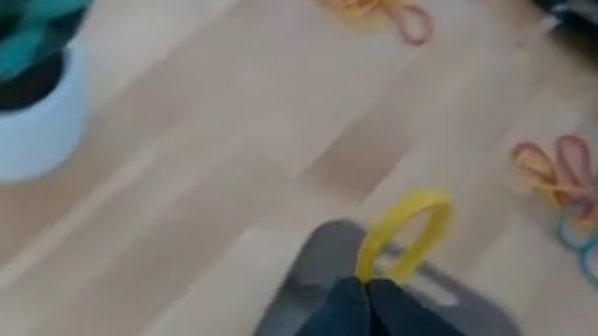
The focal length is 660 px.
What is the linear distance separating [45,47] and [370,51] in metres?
0.293

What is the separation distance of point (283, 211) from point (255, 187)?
0.088 ft

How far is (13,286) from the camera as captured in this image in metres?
0.398

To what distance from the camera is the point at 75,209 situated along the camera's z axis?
43.1 cm

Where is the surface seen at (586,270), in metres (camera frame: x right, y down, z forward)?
(0.219, 0.078, 0.500)

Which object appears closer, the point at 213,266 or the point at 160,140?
the point at 213,266

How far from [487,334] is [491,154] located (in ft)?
0.626

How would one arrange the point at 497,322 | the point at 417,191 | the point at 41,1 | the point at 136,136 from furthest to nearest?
the point at 417,191, the point at 136,136, the point at 497,322, the point at 41,1

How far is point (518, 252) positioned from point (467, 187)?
0.062 meters

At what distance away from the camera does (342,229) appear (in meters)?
0.412

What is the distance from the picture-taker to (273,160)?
0.484 metres

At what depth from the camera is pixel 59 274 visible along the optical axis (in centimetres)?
40.8

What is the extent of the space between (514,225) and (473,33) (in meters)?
0.187

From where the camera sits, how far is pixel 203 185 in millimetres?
461

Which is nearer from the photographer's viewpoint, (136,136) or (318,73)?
(136,136)

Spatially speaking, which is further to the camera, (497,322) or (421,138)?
(421,138)

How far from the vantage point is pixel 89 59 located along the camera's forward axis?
0.489 meters

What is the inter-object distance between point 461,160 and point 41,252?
319 millimetres

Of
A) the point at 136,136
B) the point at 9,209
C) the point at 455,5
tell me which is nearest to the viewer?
the point at 9,209

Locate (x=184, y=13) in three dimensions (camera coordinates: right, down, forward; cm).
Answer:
(-9.2, -12.4, 53.0)

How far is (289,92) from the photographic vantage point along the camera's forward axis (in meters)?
0.518

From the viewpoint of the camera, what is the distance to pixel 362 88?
535mm

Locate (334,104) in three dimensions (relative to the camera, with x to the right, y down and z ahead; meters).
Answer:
(0.027, -0.050, 0.521)
